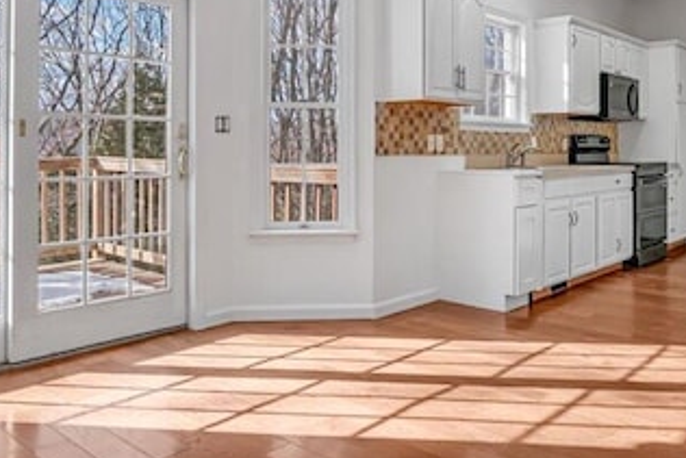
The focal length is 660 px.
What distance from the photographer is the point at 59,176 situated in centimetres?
367

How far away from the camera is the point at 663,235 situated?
6430 millimetres

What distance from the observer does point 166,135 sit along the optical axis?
4.04m

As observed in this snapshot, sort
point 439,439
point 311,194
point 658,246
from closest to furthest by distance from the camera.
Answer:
1. point 439,439
2. point 311,194
3. point 658,246

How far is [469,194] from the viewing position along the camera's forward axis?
15.3ft

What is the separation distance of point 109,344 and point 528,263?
271 centimetres

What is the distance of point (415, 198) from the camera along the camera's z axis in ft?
15.4

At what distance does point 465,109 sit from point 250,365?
2.69 m

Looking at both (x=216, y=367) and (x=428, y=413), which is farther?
(x=216, y=367)

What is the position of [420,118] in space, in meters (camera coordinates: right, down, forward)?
(0.57, -0.81, 4.71)

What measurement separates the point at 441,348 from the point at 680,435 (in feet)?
4.68

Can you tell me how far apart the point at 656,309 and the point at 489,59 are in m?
2.44

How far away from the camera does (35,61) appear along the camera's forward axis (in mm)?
3504

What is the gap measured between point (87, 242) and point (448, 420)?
2.21 metres

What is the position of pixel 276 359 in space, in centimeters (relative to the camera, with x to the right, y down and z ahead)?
(-33, 67, 365)

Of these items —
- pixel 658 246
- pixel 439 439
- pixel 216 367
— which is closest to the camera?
pixel 439 439

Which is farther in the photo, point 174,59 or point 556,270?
point 556,270

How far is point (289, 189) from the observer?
439cm

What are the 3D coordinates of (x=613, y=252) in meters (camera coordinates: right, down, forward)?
(2.40, 0.20, 5.70)

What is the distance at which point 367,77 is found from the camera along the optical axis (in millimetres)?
4281

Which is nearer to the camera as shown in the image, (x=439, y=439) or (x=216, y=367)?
(x=439, y=439)

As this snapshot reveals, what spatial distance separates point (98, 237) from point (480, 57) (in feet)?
9.34

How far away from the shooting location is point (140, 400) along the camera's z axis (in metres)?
3.13
